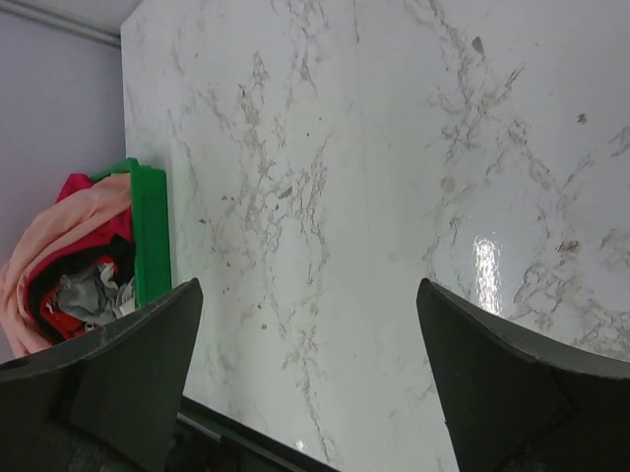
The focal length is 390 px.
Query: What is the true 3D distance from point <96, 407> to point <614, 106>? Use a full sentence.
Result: The distance from point <96, 407> to point <614, 106> is 29.9 cm.
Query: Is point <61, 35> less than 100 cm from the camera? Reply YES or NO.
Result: YES
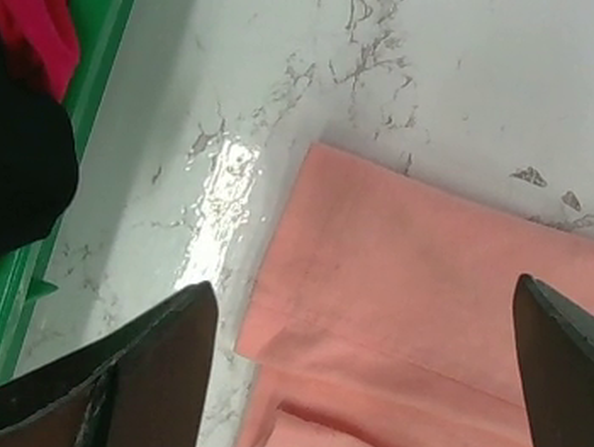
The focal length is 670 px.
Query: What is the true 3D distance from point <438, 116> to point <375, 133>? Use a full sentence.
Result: The distance from point <438, 116> to point <375, 133> is 2.6 cm.
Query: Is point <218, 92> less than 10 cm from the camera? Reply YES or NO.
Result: NO
